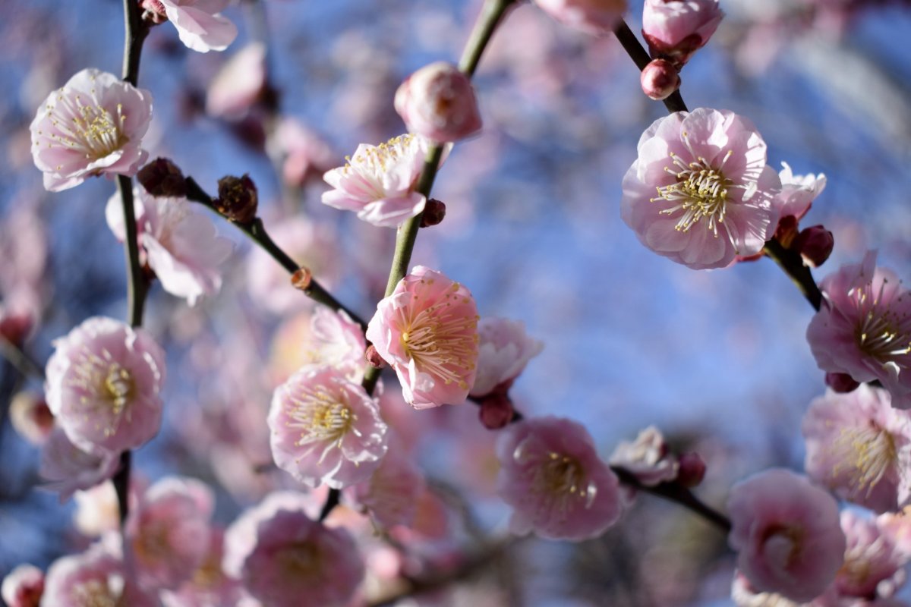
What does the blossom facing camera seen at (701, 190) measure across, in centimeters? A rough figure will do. 3 cm
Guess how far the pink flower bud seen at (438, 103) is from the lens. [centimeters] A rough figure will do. 15 cm
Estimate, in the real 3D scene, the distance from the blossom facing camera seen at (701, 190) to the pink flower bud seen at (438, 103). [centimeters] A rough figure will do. 6 cm
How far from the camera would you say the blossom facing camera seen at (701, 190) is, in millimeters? 182 mm
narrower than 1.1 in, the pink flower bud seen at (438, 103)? Yes
